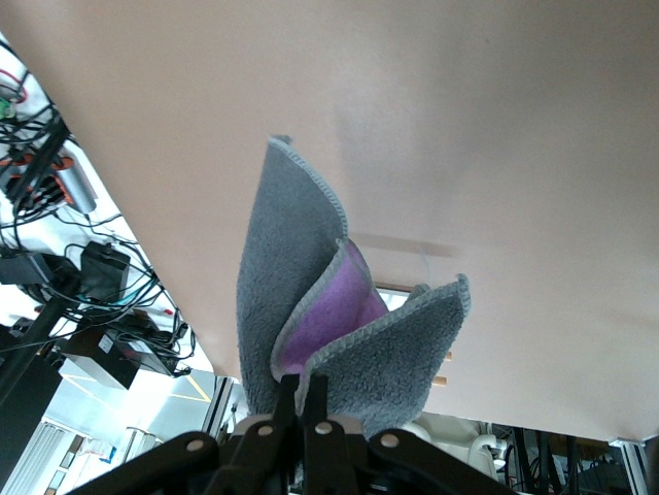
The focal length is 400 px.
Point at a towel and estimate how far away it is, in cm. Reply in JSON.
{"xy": [314, 315], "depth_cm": 18.1}
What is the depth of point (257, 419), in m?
0.126
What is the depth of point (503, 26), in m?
0.348
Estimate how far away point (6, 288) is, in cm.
93.2
